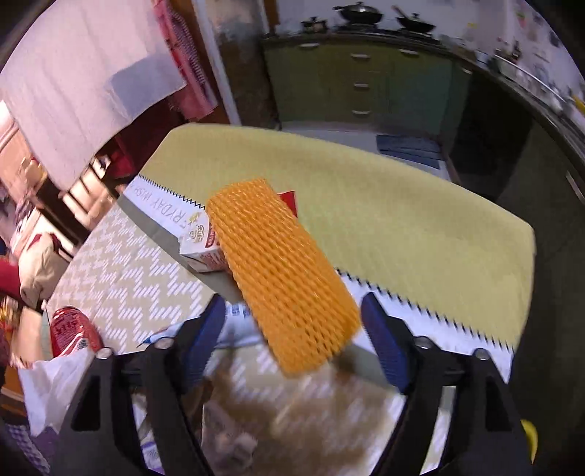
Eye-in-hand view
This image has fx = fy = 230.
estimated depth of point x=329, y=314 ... 14.1cm
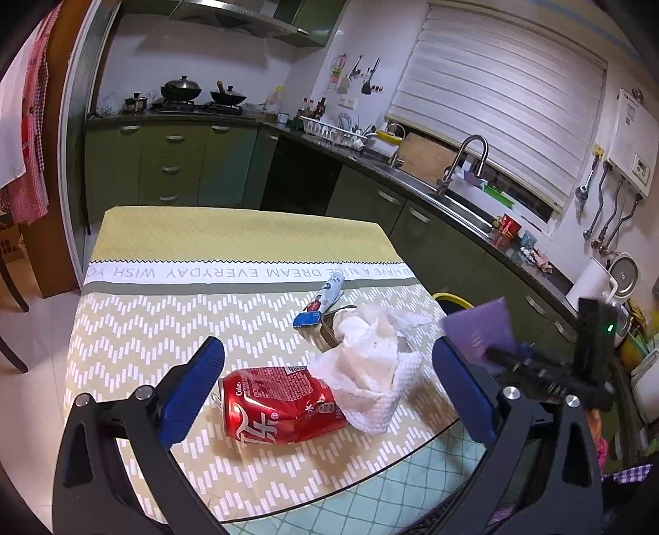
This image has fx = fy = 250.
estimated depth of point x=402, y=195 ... 106.5cm
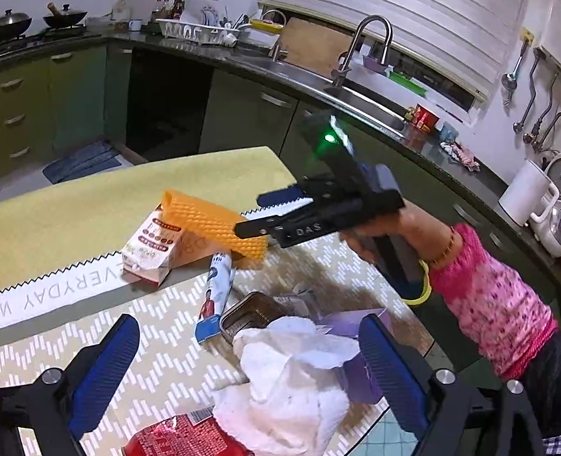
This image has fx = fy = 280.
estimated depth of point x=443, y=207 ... 87.1cm
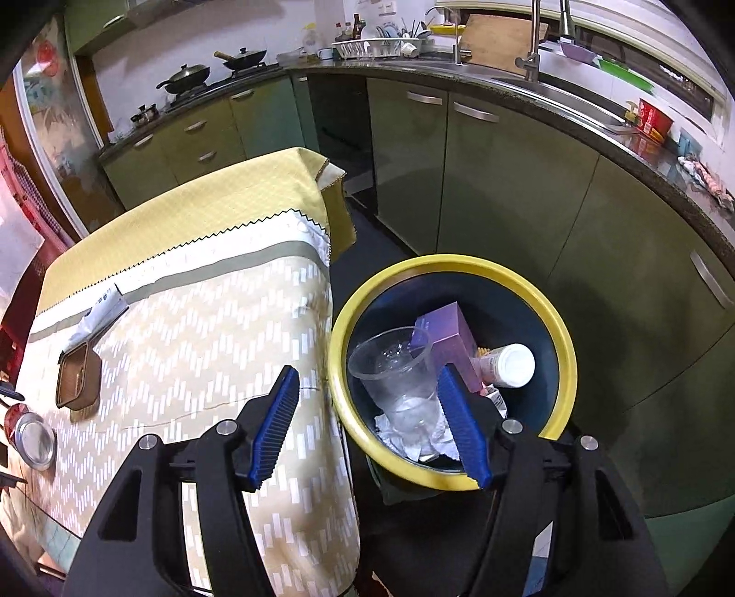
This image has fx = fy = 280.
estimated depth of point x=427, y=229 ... 99.0cm
